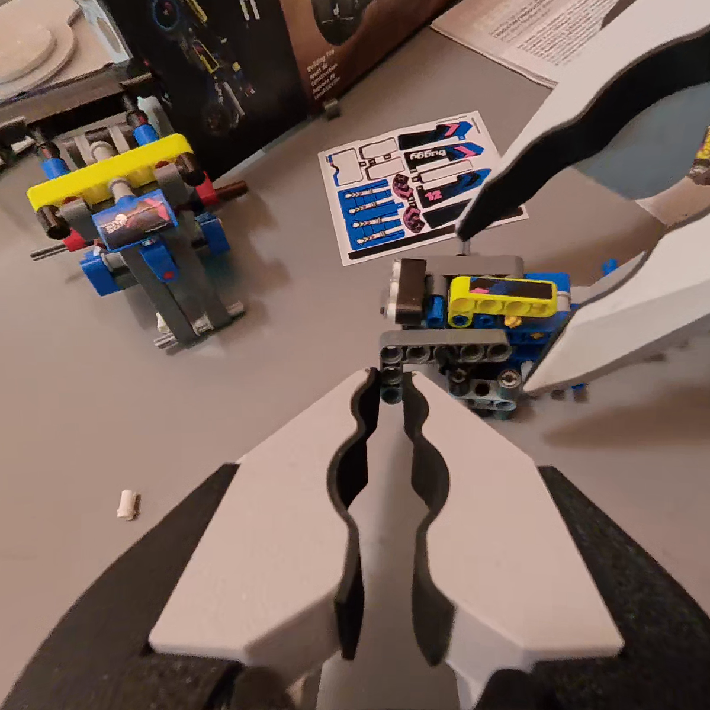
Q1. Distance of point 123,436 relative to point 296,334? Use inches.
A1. 3.2 inches

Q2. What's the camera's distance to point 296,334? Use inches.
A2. 8.1 inches

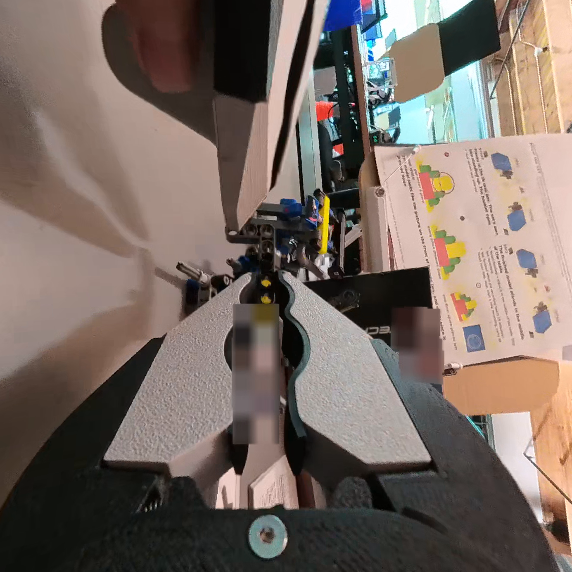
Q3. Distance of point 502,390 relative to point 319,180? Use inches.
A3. 17.6 inches

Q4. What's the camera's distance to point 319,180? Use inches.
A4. 25.4 inches

